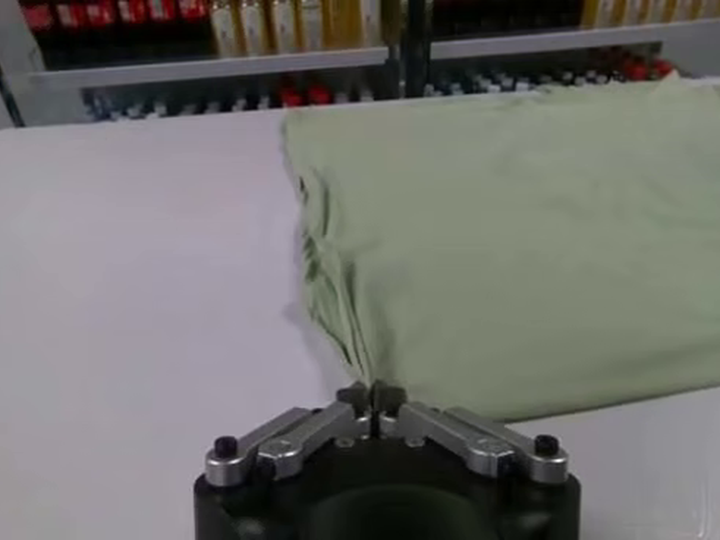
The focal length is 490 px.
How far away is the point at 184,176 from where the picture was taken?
0.46 metres

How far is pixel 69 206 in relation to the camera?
41.7cm

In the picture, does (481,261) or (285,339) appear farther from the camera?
(481,261)

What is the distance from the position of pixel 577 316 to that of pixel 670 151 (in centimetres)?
29.5

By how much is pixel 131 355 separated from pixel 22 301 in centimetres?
10.6

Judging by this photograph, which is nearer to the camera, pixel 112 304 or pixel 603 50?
pixel 112 304

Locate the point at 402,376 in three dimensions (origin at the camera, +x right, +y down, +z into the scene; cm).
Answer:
(2.2, 5.6, 25.5)

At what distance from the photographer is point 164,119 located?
590mm

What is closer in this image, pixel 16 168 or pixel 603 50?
pixel 16 168

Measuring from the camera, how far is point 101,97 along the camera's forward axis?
56.40 inches

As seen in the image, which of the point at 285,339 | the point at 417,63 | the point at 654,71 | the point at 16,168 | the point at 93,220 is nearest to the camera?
the point at 285,339

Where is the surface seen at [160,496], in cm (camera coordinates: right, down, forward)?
(-8.6, 9.8, 20.3)

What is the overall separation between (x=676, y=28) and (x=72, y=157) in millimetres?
1495

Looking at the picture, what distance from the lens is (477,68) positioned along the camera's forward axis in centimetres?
151.8

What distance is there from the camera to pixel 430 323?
28.7 centimetres

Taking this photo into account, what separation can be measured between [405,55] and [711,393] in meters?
1.10

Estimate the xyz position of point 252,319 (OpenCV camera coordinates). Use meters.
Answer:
(-0.066, 0.030, 0.295)

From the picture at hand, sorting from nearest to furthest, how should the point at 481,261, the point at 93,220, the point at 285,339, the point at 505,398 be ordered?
the point at 505,398, the point at 285,339, the point at 481,261, the point at 93,220

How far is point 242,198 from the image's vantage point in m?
0.42

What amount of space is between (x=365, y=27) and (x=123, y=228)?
41.08 inches

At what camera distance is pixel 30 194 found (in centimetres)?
43.7

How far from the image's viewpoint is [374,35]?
1240 millimetres

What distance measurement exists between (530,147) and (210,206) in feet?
1.04
